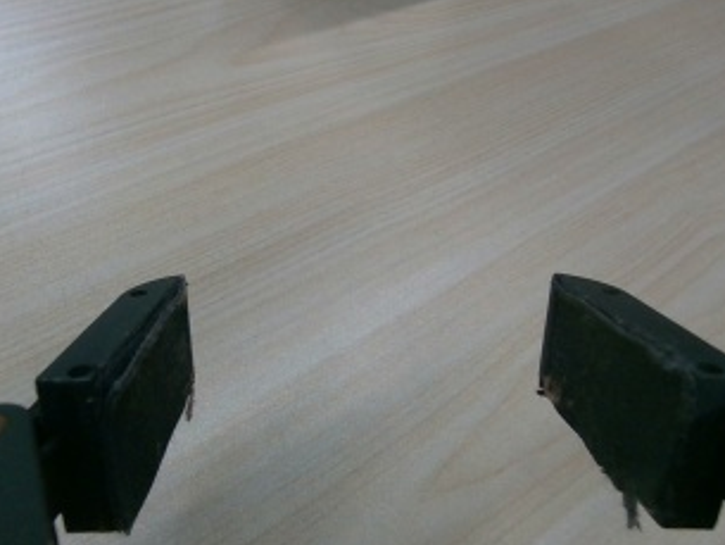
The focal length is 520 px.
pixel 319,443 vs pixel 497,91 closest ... pixel 319,443
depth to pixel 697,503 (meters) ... 0.07
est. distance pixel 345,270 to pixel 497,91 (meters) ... 0.13
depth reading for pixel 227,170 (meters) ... 0.18
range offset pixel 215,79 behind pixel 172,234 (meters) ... 0.05
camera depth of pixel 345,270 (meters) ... 0.16
